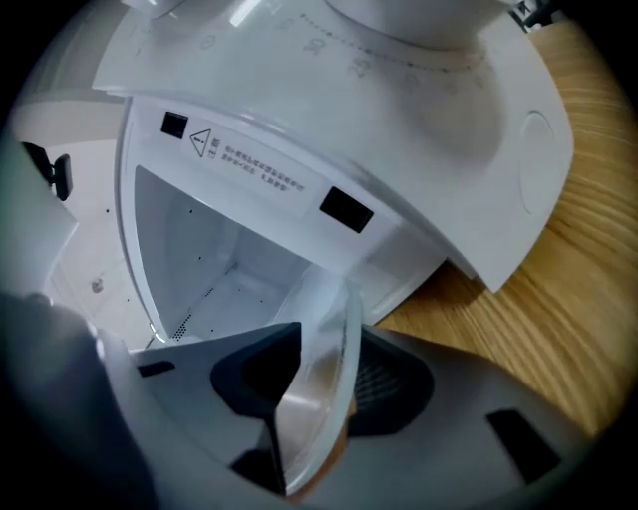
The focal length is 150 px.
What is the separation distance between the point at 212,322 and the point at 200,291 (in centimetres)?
6.6

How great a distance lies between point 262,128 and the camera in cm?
4.5

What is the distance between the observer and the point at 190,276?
21.1 centimetres

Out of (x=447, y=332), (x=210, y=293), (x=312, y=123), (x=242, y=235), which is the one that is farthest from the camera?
(x=242, y=235)

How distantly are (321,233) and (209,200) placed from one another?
2.31 inches

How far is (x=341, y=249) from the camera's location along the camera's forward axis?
72 millimetres

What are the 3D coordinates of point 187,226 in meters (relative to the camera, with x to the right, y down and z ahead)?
(-0.189, -0.034, 0.165)

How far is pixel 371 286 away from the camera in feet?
0.27

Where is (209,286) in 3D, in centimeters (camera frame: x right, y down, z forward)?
(-24.7, 7.6, 27.5)

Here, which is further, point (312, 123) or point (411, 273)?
point (411, 273)

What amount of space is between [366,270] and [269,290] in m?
0.36

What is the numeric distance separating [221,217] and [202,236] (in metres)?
0.05

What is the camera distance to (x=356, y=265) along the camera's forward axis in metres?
0.08

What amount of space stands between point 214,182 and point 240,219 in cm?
2.2

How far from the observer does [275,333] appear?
3.01 inches

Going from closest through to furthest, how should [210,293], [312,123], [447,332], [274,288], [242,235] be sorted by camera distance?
[312,123], [447,332], [210,293], [242,235], [274,288]

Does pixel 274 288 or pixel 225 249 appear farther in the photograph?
pixel 274 288

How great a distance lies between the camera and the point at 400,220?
6.3 centimetres

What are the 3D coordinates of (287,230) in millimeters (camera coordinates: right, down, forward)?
(-17, -10, 69)

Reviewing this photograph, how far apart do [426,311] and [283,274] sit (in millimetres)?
344

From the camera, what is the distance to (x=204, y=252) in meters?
0.24

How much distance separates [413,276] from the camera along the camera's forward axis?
7.7 cm

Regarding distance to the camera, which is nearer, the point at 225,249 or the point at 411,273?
the point at 411,273
